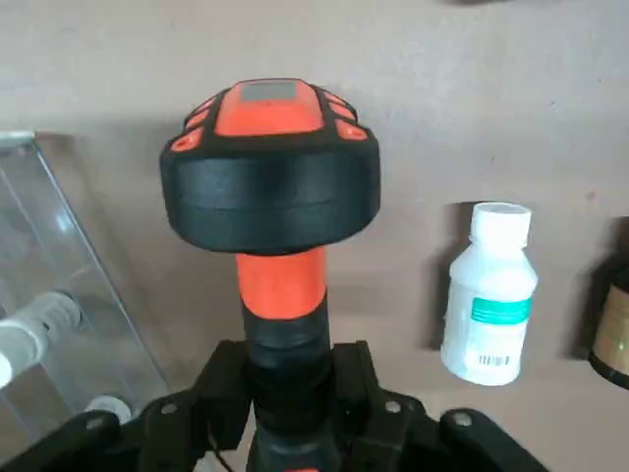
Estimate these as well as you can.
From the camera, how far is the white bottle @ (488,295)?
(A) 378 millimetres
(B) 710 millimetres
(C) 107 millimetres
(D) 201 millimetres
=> (D)
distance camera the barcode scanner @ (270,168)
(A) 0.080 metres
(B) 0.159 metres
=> (A)
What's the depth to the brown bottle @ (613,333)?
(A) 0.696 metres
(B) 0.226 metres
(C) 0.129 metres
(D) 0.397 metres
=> (B)
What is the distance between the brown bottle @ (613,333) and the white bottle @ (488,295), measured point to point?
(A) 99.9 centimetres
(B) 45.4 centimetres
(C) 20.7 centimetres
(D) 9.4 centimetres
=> (D)
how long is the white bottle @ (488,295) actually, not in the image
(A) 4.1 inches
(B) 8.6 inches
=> (A)
